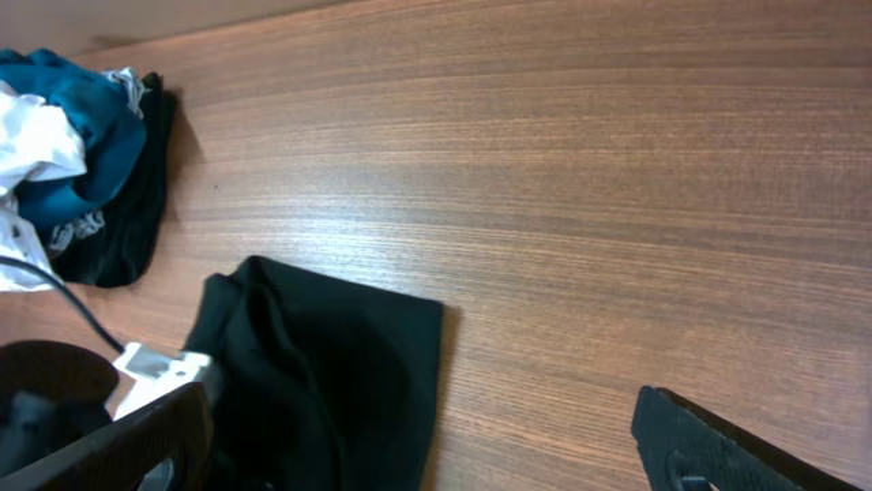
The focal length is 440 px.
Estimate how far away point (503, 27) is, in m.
0.379
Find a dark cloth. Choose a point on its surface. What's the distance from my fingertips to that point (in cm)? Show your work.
Where the fingertips would meet: pixel (430, 406), depth: about 9.5 cm
Dark cloth: pixel (104, 259), depth: about 47.5 cm
Ahead = object depth - fingertip depth = 47.5 - 9.5 = 38.0 cm
Right of the fingertips: about -35.5 cm
Down from the fingertips: about -1.8 cm
Total distance = sqrt(ahead^2 + right^2 + down^2) = sqrt(38.0^2 + (-35.5)^2 + (-1.8)^2) = 52.0 cm
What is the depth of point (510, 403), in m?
0.315
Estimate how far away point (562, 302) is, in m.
0.315
